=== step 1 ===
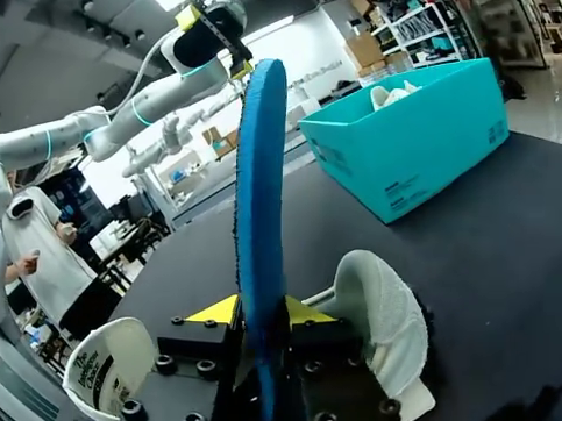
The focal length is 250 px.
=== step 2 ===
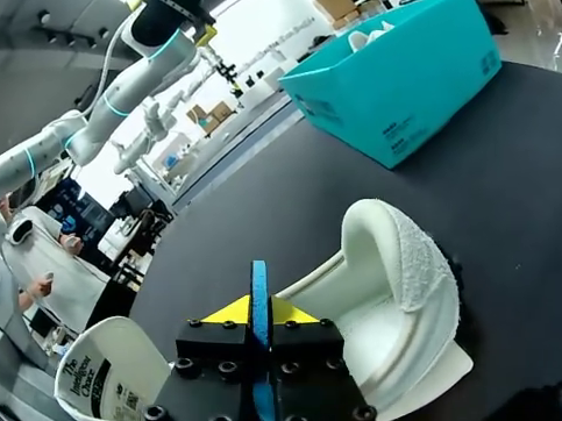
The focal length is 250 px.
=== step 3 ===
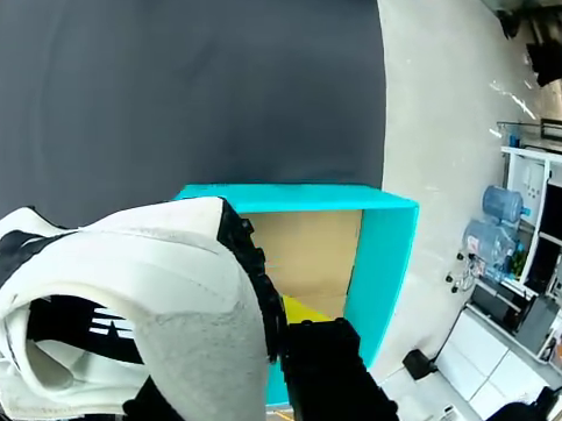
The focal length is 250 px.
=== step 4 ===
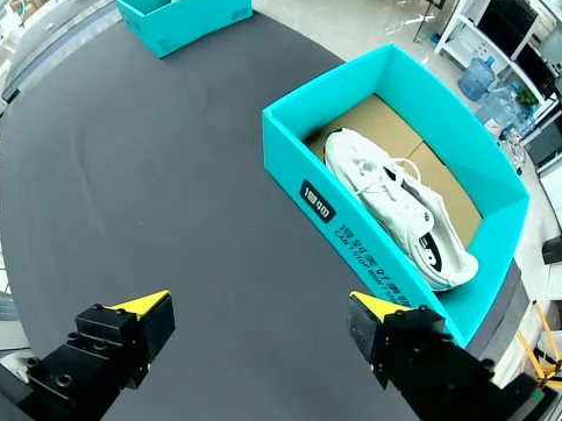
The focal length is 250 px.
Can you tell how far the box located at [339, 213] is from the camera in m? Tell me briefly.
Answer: About 0.3 metres from the camera.
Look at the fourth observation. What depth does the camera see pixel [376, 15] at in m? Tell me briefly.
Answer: Somewhere near 1.9 metres.
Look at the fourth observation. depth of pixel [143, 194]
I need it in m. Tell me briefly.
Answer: Estimated at 0.4 metres.
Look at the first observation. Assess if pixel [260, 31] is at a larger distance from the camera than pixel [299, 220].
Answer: yes
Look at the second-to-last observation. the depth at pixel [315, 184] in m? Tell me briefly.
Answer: Roughly 0.4 metres.
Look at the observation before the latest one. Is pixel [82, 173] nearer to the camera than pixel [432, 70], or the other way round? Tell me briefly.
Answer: That would be pixel [82, 173].
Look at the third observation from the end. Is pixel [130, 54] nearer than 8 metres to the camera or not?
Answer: yes
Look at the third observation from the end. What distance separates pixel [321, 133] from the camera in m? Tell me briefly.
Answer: Somewhere near 0.5 metres.
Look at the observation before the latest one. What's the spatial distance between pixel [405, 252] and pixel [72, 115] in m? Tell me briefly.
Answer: Estimated: 0.5 metres.
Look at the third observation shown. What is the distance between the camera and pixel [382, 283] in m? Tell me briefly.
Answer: The depth is 0.3 metres.
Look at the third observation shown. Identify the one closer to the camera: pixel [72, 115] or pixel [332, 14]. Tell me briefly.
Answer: Pixel [72, 115] is closer to the camera.
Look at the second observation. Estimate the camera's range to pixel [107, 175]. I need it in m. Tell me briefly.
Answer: Depth: 4.3 metres.
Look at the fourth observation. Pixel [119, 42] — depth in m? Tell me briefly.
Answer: Looks like 0.5 metres.
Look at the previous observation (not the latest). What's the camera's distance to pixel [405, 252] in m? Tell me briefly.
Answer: Looks like 0.3 metres.
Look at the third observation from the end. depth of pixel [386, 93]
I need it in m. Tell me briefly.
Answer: It's 0.2 metres away.
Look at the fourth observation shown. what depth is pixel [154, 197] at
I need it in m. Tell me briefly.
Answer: That's 0.4 metres.
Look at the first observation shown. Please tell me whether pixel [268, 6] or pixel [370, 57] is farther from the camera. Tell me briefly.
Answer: I think pixel [268, 6].
